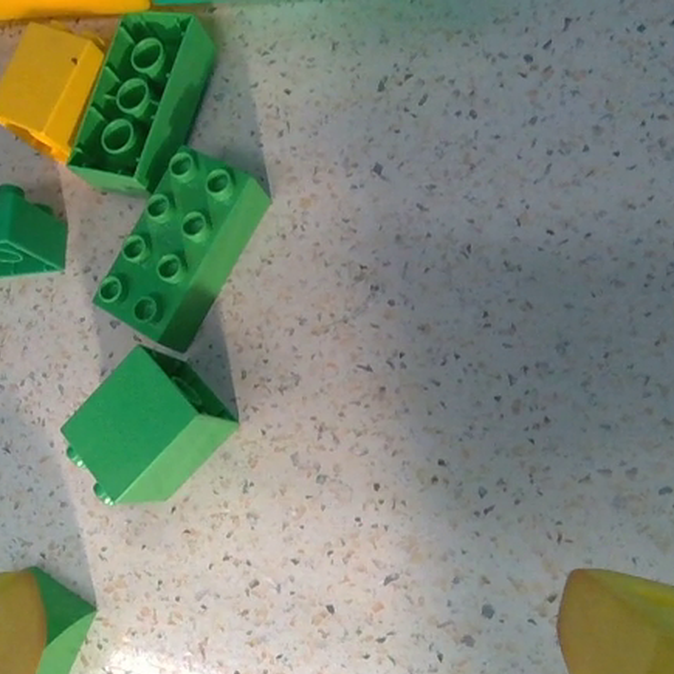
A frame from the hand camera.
If the green lego at <152, 422> slid into the stray yellow lego at <37, 101>, which way would the stray yellow lego at <37, 101> get knocked from the camera's view, right or left? Answer in JSON. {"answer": "left"}
Moving a pointer leftward across the image, is the stray yellow lego at <37, 101> reached after the green lego at <152, 422>? Answer in JSON. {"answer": "yes"}
